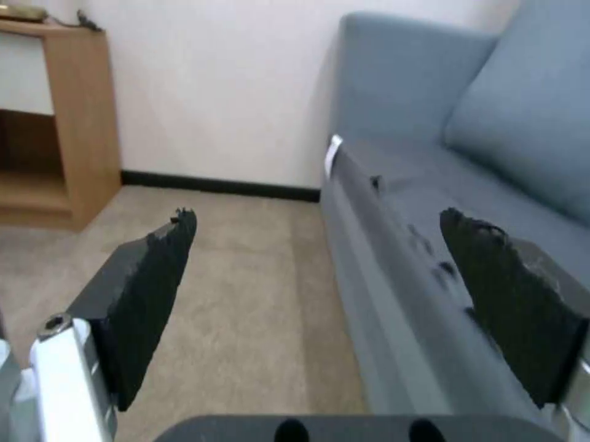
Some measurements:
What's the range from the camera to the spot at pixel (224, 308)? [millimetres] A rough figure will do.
771
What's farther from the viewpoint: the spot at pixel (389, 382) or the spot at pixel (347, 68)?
spot at pixel (347, 68)
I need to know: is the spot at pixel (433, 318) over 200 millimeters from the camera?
Yes
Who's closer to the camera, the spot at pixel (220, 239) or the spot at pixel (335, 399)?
spot at pixel (335, 399)
